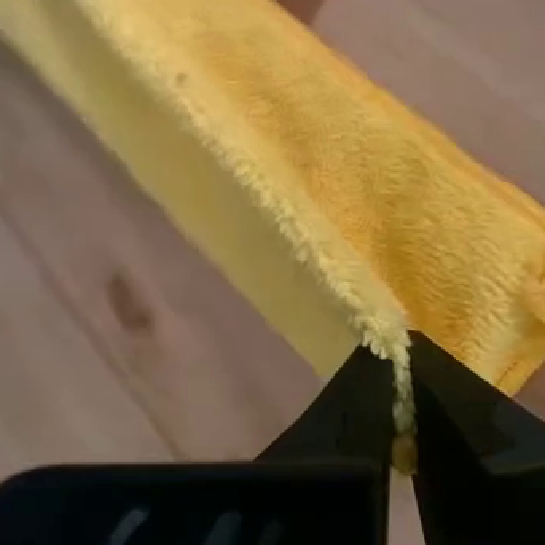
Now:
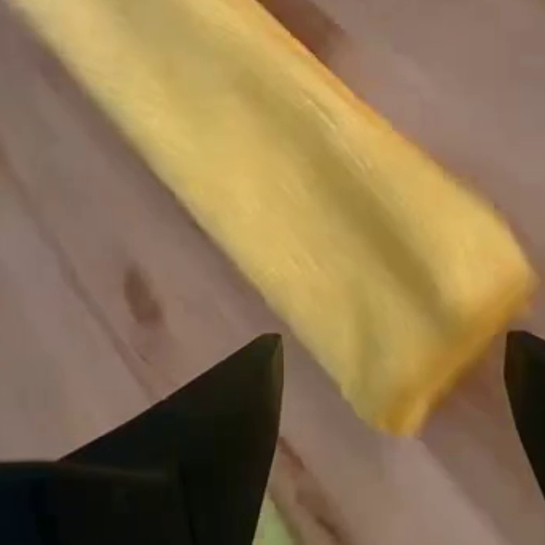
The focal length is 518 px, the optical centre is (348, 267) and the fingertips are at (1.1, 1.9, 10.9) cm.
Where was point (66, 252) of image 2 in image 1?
[46, 259]
